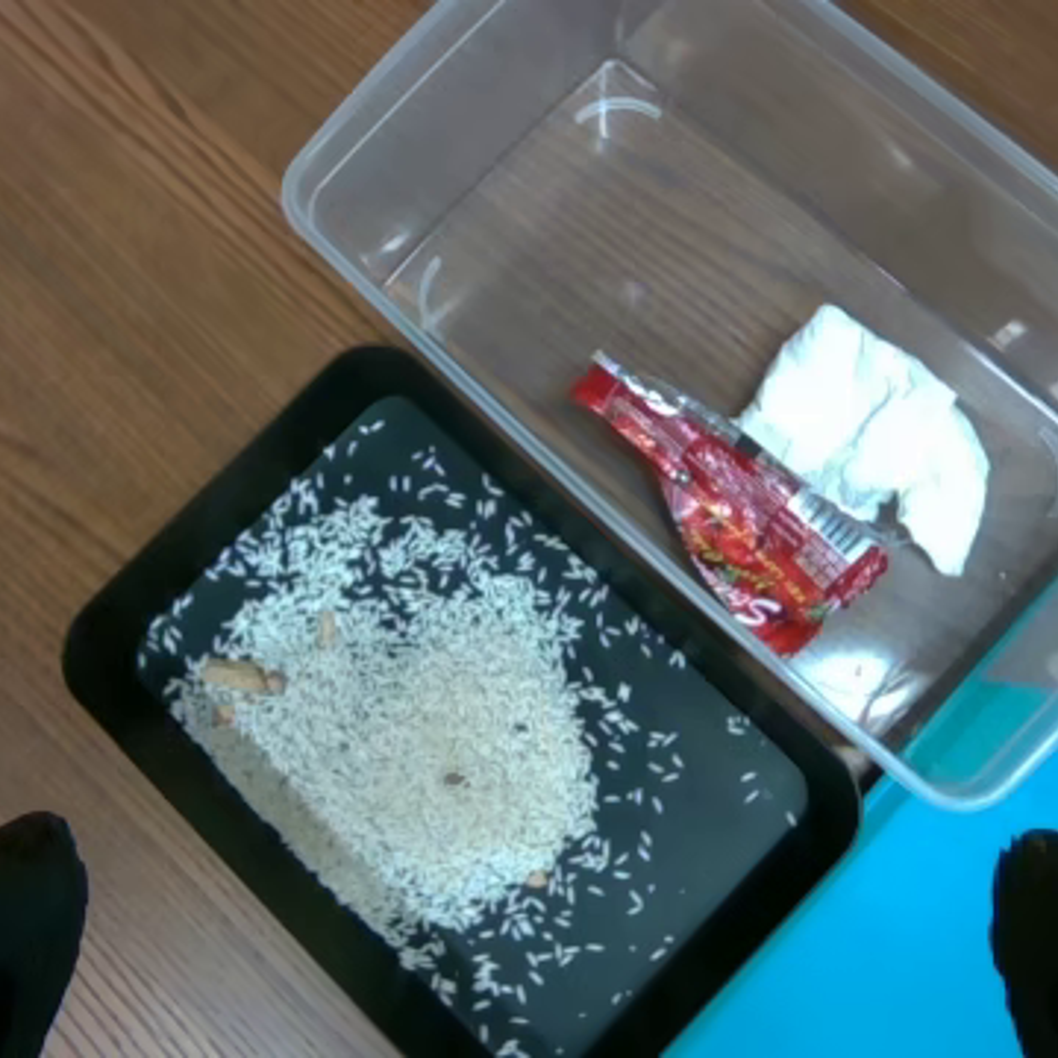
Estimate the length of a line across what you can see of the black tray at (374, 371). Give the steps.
True size ≈ 28.4 cm
Edge pixels: (211, 486), (709, 994)
Size in pixels = √((709 − 211)² + (994 − 486)²) = 711 px
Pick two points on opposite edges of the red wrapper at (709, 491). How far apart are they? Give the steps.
True size ≈ 13.2 cm
Edge pixels: (582, 378), (839, 607)
Size in pixels = √((839 − 582)² + (607 − 378)²) = 344 px
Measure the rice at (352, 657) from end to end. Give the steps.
True size ≈ 18.9 cm
Edge pixels: (238, 543), (553, 859)
Size in pixels = √((553 − 238)² + (859 − 543)²) = 446 px
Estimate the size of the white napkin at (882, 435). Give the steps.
True size ≈ 9.9 cm
Edge pixels: (772, 363), (984, 502)
Size in pixels = √((984 − 772)² + (502 − 363)²) = 254 px
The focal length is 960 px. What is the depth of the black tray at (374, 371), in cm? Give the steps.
Depth = focal length × true size / size in pixels = 960 × 28.4 / 711 = 38.3 cm
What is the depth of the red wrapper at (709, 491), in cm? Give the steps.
Depth = focal length × true size / size in pixels = 960 × 13.2 / 344 = 36.8 cm
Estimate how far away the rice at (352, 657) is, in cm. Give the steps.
Depth = focal length × true size / size in pixels = 960 × 18.9 / 446 = 40.7 cm
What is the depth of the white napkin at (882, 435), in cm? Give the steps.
Depth = focal length × true size / size in pixels = 960 × 9.9 / 254 = 37.4 cm
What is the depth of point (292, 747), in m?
0.400
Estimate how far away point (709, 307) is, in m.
0.420
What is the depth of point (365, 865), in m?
0.391
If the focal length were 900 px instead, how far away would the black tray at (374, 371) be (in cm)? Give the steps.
Depth = focal length × true size / size in pixels = 900 × 28.4 / 711 = 35.9 cm
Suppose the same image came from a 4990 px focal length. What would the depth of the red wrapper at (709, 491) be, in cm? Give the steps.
Depth = focal length × true size / size in pixels = 4990 × 13.2 / 344 = 191.5 cm
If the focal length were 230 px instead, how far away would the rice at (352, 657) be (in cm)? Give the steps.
Depth = focal length × true size / size in pixels = 230 × 18.9 / 446 = 9.7 cm
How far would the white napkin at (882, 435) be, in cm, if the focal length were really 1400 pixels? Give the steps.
Depth = focal length × true size / size in pixels = 1400 × 9.9 / 254 = 54.6 cm
